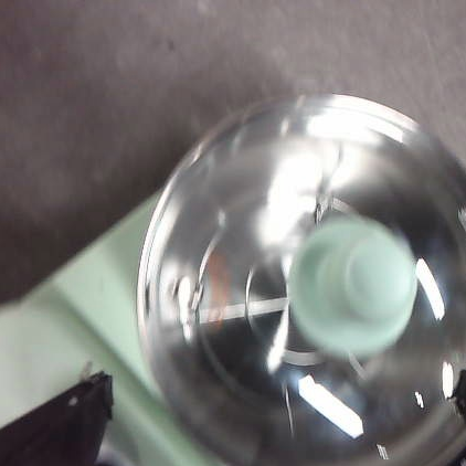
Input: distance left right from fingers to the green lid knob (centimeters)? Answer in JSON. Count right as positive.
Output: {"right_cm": 2.0}
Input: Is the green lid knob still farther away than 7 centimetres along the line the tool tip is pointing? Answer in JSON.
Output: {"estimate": false}
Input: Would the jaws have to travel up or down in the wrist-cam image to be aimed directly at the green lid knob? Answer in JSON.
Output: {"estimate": "up"}
